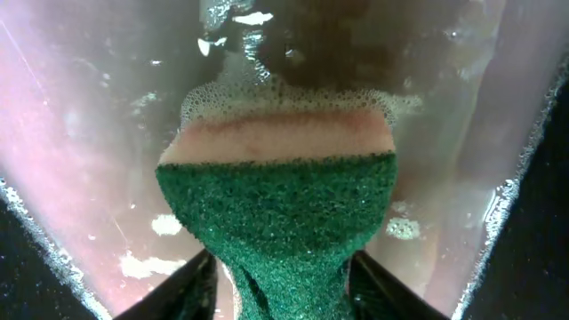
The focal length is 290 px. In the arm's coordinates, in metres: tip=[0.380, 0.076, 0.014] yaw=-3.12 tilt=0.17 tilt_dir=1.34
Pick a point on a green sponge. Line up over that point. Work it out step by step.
Green sponge: pixel (280, 204)
Where the gripper would land: (281, 264)
Offset right in the picture ≈ 0.000 m
Offset up in the picture ≈ 0.037 m
Picture right, in the arm's axes = (cos(yaw), sin(yaw)) = (cos(-3.12), sin(-3.12)) = (-1.000, -0.022)
Picture up, in the arm's axes = (-sin(yaw), cos(yaw)) = (0.022, -1.000)
Move = offset right · picture right + offset up · picture up = 0.000 · (-1.000, -0.022) + 0.037 · (0.022, -1.000) = (0.001, -0.037) m
Target = tip + move = (0.380, 0.076) + (0.001, -0.037) = (0.381, 0.039) m
Distance to move = √(0.001² + (-0.037)²) = 0.037 m
Already lined up (within 0.02 m)? 0.037 ≥ 0.02, so no
